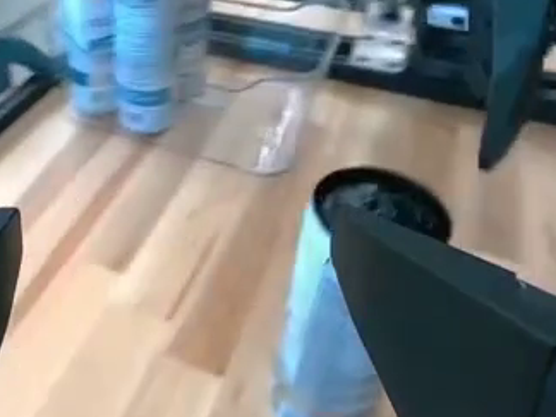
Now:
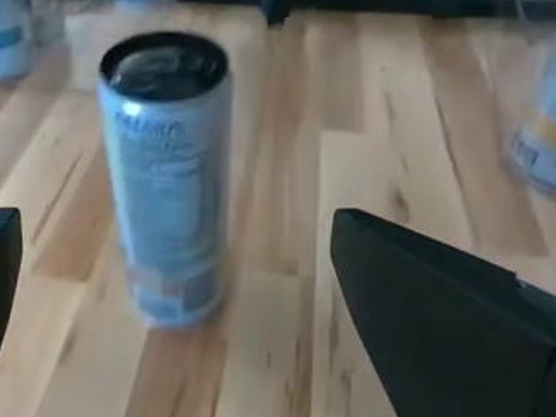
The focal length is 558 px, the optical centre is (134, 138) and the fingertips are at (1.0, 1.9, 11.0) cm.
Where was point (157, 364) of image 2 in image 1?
out of view
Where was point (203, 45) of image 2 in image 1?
[423, 197]
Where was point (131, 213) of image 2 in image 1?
[306, 342]
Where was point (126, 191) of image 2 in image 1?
[306, 322]
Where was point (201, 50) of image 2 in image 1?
[420, 202]
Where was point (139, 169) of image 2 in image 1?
[337, 312]
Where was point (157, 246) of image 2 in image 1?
[321, 376]
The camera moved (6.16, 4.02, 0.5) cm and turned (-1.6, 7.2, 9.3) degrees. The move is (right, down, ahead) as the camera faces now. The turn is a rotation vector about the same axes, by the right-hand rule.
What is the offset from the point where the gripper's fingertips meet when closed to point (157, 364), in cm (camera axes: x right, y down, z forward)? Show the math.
In image 1: out of view, so can't triangulate
Depth ≈ 29.1 cm
Right of the camera = (x - centre x) × depth / focal length = (157 - 134) × 29.1 / 558 = 1.2 cm
Down from the camera = (y - centre y) × depth / focal length = (364 - 138) × 29.1 / 558 = 11.8 cm
Offset = (right, down, depth) - fingertips = (1.2, 11.8, 29.1) - (1.0, 1.9, 11.0) = (0.2, 9.9, 18.1) cm
Between the fingers? no
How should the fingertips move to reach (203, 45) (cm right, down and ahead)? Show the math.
In image 1: (423, 197)
Lens distortion: small
Without the rotation = (423, 197) rotated by (1.6, -7.2, -9.3) degrees = (343, 139)
Shift in x = 343 - 203 = 140 px
Pixels from centre = 343 - 134 = 209 px
Depth = (focal length × move right - pixels from centre × move ahead) / shift = (558 × 6.16 - 209 × 0.5) / 140 = (3437.28 - 104.5) / 140 = 3332.78 / 140 = 23.8 cm
Right of the camera = (x - centre x) × depth / focal length = (203 - 134) × 23.8 / 558 = 2.9 cm
Down from the camera = (y - centre y) × depth / focal length = (45 - 138) × 23.8 / 558 = -4.0 cm
Offset = (right, down, depth) - fingertips = (2.9, -4.0, 23.8) - (1.0, 1.9, 11.0) = (1.9, -5.9, 12.8) cm
Between the fingers? no
